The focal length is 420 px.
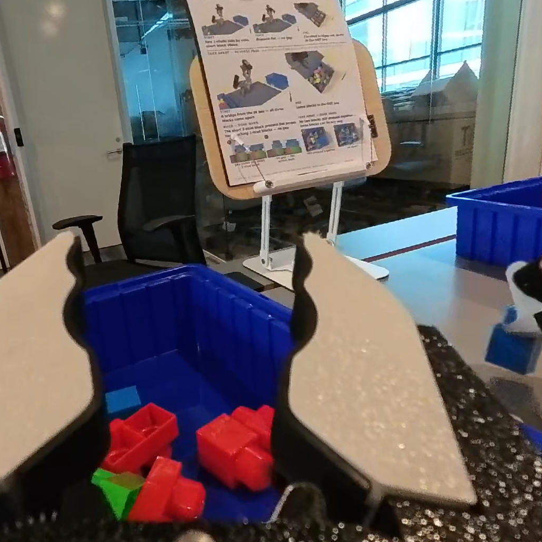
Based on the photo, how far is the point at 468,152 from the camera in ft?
14.867

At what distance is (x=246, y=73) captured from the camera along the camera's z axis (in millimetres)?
653

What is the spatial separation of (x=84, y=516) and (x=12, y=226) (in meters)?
2.677

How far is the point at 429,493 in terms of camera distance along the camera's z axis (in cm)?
6.6

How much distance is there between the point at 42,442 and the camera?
60mm

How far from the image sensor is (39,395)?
6.8cm

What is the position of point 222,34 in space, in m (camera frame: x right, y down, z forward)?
(-0.081, -0.361, 0.638)

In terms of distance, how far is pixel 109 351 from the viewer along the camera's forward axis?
0.459 m

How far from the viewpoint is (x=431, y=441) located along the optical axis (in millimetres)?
74

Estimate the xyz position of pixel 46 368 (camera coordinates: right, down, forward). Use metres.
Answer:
(-0.042, 0.018, 0.073)

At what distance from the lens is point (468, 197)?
785 mm

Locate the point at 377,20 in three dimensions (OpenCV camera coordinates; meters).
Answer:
(1.140, -2.890, 5.168)

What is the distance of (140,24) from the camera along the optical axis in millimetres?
3609
